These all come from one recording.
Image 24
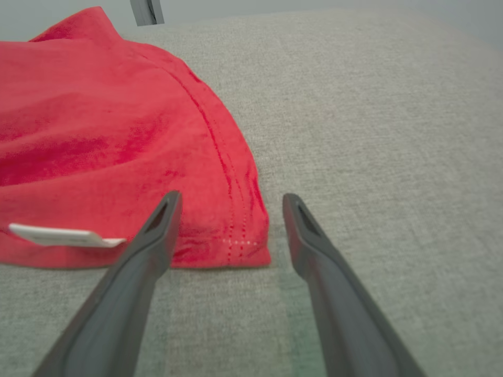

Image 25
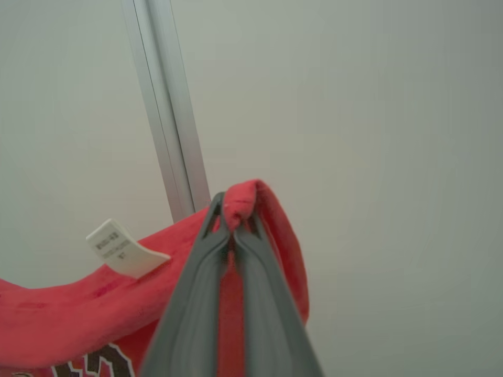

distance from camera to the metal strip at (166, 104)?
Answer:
352 millimetres
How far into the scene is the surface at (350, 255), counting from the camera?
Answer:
379 millimetres
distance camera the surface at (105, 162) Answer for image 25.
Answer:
374 millimetres
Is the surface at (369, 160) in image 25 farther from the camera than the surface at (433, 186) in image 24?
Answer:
Yes
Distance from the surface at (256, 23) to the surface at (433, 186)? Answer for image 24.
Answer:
251 millimetres
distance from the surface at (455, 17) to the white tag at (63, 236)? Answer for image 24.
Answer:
866 millimetres
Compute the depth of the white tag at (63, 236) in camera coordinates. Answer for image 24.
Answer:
96 millimetres
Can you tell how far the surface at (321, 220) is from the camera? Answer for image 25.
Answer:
370 millimetres
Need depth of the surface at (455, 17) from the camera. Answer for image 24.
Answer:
604 millimetres
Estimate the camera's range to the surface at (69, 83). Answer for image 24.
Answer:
167 millimetres
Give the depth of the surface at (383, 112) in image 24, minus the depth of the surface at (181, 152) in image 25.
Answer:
-197 millimetres
